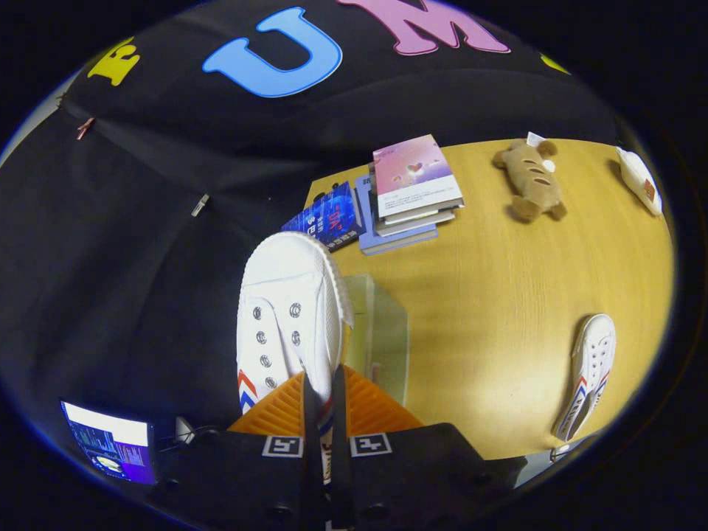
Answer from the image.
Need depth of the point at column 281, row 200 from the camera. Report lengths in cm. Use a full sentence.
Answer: Relative to the camera, the point at column 281, row 200 sits at a depth of 100.4 centimeters.
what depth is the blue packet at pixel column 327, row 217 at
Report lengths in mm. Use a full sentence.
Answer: The estimated depth of the blue packet at pixel column 327, row 217 from the camera is 577 millimeters.
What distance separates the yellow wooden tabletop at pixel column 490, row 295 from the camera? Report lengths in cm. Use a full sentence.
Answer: The yellow wooden tabletop at pixel column 490, row 295 is at a depth of 37.3 centimeters.
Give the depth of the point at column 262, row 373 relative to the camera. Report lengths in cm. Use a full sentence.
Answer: Relative to the camera, the point at column 262, row 373 sits at a depth of 13.9 centimeters.
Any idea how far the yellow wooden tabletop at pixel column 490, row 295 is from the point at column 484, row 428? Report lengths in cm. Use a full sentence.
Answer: A string stretched from the yellow wooden tabletop at pixel column 490, row 295 to the point at column 484, row 428 would measure 26.5 centimeters.
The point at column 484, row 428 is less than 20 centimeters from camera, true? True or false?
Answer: False.
